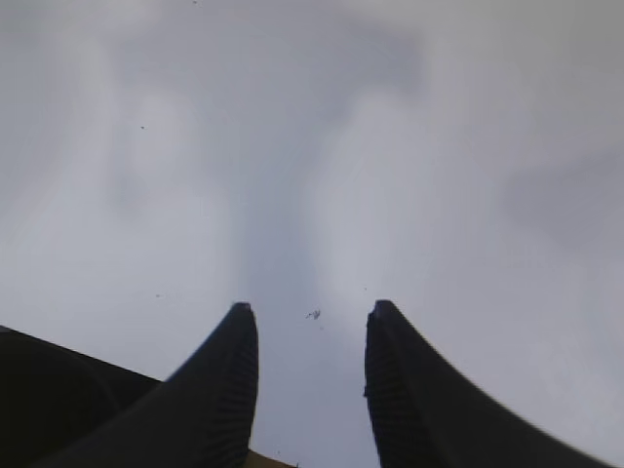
(1) How much distance separates the camera from the spot at pixel (495, 299)? Use centimeters. Reply in plain English.
Solution: The range from the camera to the spot at pixel (495, 299) is 28.7 cm.
(2) What distance separates the spot at pixel (153, 42) from the camera? Use centimeters. Reply in plain English.
Solution: The camera sees the spot at pixel (153, 42) at a depth of 26.2 cm.
(3) I want to know how far the spot at pixel (99, 225) is from the spot at pixel (153, 42). Use centimeters. Reply in plain English.
Solution: The distance from the spot at pixel (99, 225) to the spot at pixel (153, 42) is 10.7 cm.
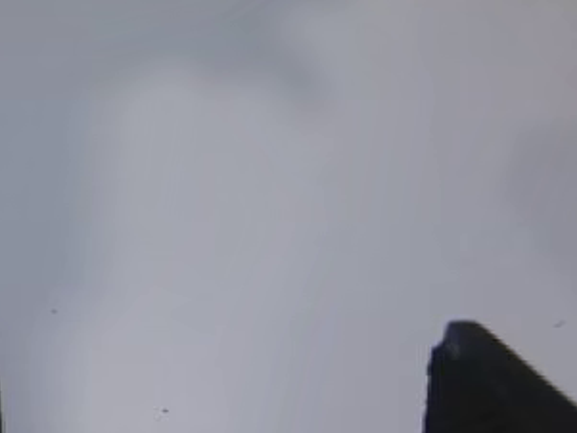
(4) How much distance separates the camera from the spot at pixel (349, 278)? Use centimeters. Reply in plain English.
Solution: The range from the camera to the spot at pixel (349, 278) is 30.6 cm.
(5) What distance separates the spot at pixel (215, 278) from the camera? Use centimeters. Reply in plain English.
Solution: The camera sees the spot at pixel (215, 278) at a depth of 29.8 cm.
(6) I want to know how far the spot at pixel (328, 240) is from the spot at pixel (104, 353). Use centimeters. Reply in plain English.
Solution: The distance from the spot at pixel (328, 240) to the spot at pixel (104, 353) is 7.9 cm.
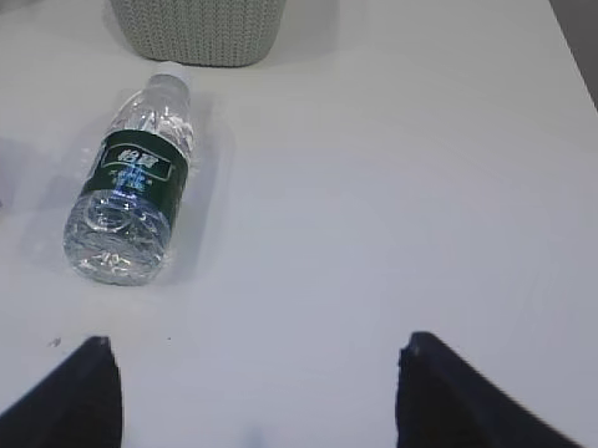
(7) How much distance separates the camera from the spot at pixel (47, 202)? Use centimeters. Reply in plain English.
Solution: The range from the camera to the spot at pixel (47, 202) is 41.8 cm.
(8) What distance separates the spot at pixel (86, 347) from the camera? Use centimeters. Reply in plain English.
Solution: The camera sees the spot at pixel (86, 347) at a depth of 10.7 cm.
(9) I want to know how far the spot at pixel (495, 184) is from the spot at pixel (47, 202). Use centimeters. Reply in plain English.
Solution: The distance from the spot at pixel (495, 184) to the spot at pixel (47, 202) is 32.3 cm.
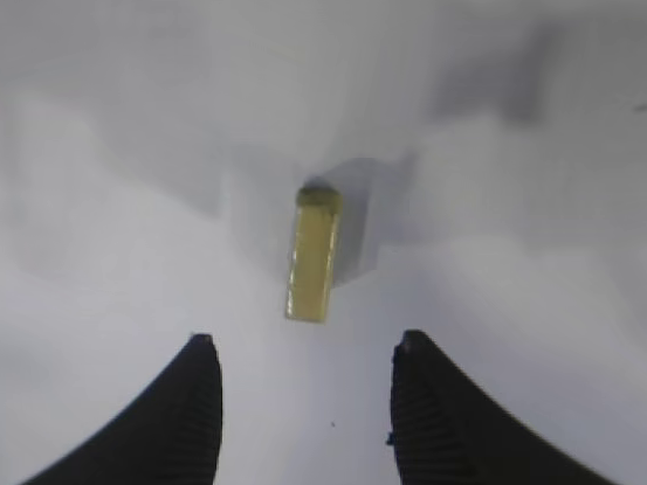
(10) How much distance separates the camera from the spot at pixel (291, 113)? Use centimeters. Reply in plain English.
Solution: The range from the camera to the spot at pixel (291, 113) is 16.1 cm.
(11) What distance separates the spot at pixel (114, 213) from the camera? Use centimeters. Reply in plain English.
Solution: The camera sees the spot at pixel (114, 213) at a depth of 17.5 cm.
(12) I want to know how far the spot at pixel (114, 213) is from the spot at pixel (75, 40). Use centimeters. Reply in plain English.
Solution: The distance from the spot at pixel (114, 213) to the spot at pixel (75, 40) is 5.1 cm.
